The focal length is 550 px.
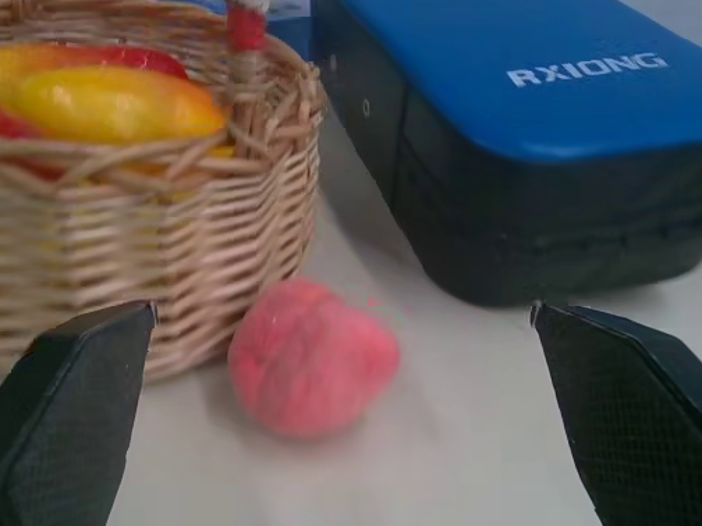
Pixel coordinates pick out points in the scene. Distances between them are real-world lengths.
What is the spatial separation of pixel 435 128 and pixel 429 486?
168 millimetres

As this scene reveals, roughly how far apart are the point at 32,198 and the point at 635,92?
0.276 m

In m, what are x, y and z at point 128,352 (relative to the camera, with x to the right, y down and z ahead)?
(-0.035, 0.014, 0.085)

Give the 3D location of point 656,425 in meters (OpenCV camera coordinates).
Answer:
(0.038, 0.020, 0.069)

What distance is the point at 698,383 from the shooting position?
6.9 cm

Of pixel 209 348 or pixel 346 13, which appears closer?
pixel 209 348

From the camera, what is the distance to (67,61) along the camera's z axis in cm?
25.2

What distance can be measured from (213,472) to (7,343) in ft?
0.303

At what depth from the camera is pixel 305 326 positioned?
0.203 metres

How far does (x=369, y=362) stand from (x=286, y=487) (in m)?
0.057

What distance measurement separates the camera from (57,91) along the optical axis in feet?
0.720

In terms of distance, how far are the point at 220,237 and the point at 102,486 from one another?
0.126 meters

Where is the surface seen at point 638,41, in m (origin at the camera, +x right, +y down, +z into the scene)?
(0.164, -0.127, 0.327)

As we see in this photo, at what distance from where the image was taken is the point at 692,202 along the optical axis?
0.286 meters

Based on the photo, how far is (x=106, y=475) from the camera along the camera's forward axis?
7.4 cm

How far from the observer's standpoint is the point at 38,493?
5.7 centimetres

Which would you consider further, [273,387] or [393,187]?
[393,187]

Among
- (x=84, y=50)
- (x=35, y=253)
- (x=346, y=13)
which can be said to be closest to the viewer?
(x=35, y=253)

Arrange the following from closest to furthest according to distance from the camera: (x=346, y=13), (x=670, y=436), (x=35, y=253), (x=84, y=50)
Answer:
1. (x=670, y=436)
2. (x=35, y=253)
3. (x=84, y=50)
4. (x=346, y=13)

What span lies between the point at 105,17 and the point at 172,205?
0.189 metres

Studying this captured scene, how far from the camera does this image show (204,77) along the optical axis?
0.317 m

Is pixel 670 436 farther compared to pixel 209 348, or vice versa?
pixel 209 348

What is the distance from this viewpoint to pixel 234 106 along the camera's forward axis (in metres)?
0.185
